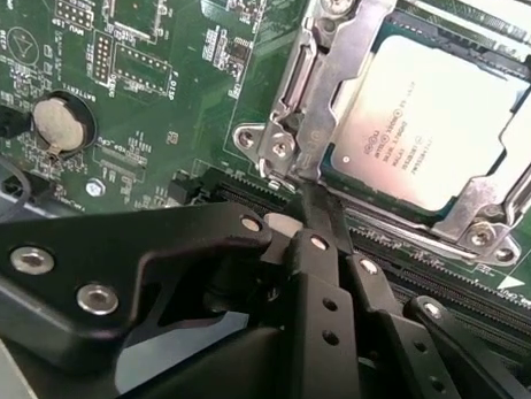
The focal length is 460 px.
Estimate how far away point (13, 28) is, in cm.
15.5
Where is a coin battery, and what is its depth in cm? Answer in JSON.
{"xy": [63, 121], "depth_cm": 16.2}
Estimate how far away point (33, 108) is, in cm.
17.0
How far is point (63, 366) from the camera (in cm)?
6.7
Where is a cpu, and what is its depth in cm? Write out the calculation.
Pixel: (430, 116)
Edge pixels: (354, 99), (499, 155)
Apparent size = sqrt((499 - 354)**2 + (155 - 99)**2) = 155 px
Physical size ~ 4.5 cm
Distance = focal length * physical size / apparent size = 460 * 4.5 / 155 = 13.4 cm
